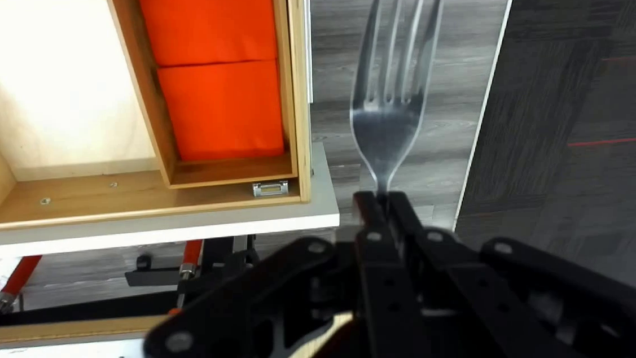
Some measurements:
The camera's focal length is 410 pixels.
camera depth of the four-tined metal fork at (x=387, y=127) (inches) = 6.6
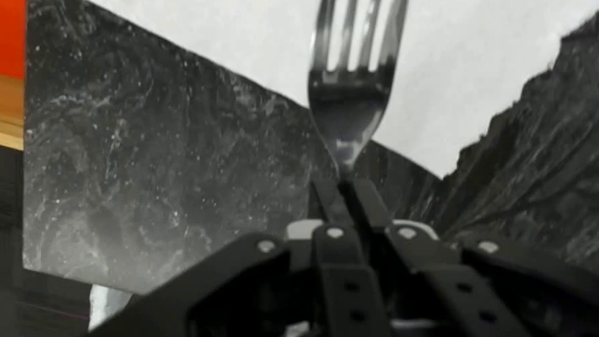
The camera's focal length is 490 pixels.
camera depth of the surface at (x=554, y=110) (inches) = 11.5
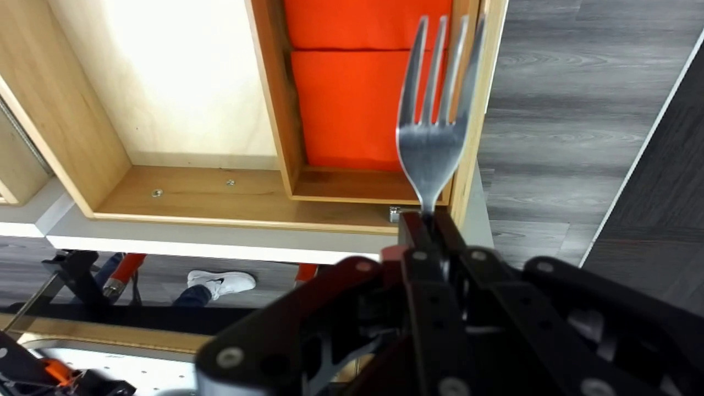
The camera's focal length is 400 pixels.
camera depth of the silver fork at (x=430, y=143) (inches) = 6.6
